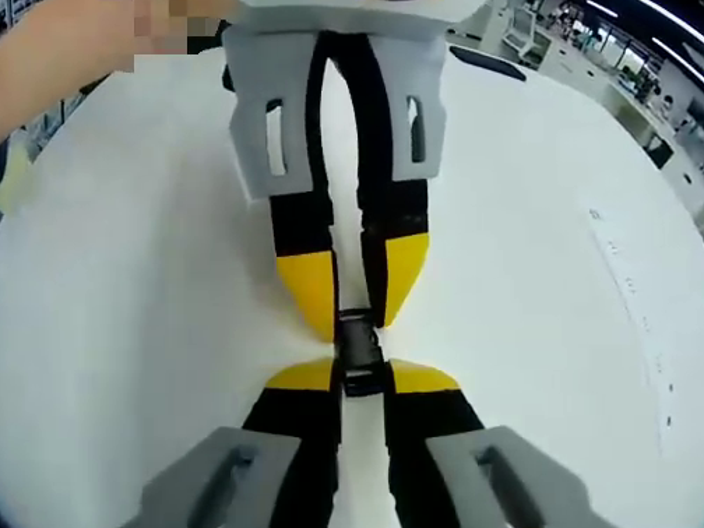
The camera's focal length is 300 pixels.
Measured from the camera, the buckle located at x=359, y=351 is 128mm away.
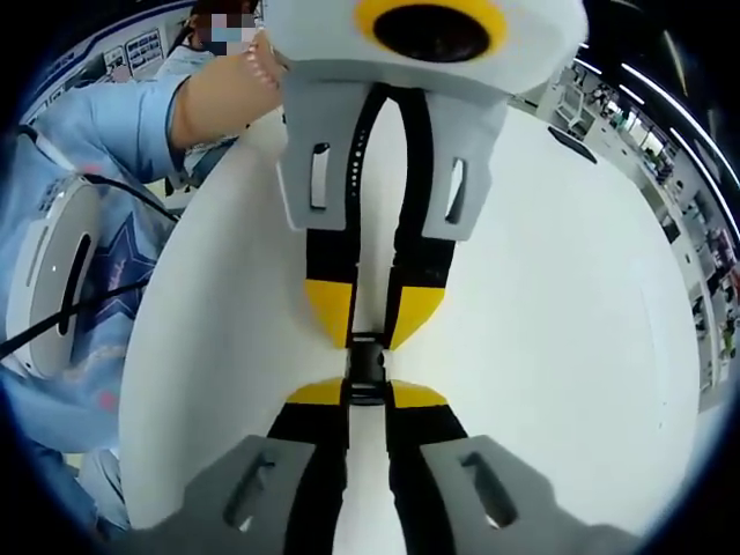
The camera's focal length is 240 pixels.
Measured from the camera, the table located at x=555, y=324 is 144mm away.
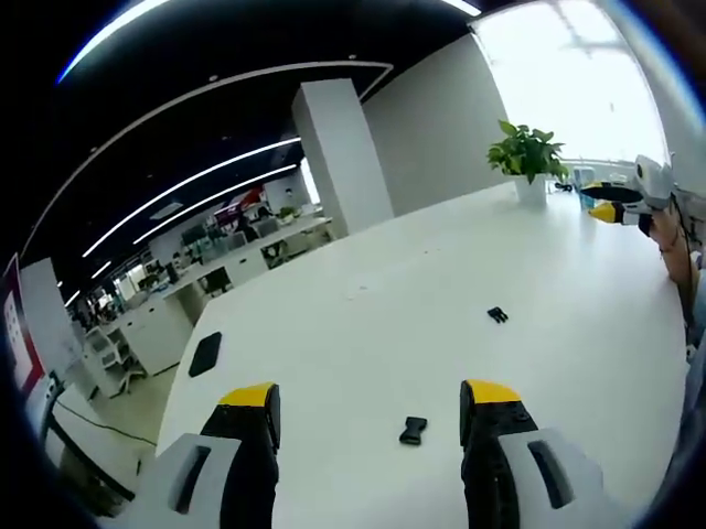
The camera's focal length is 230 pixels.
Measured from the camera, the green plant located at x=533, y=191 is 711mm away.
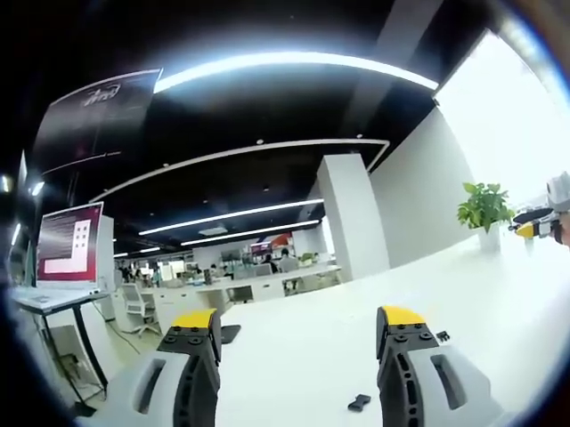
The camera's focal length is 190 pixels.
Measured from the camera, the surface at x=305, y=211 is 4732mm away.
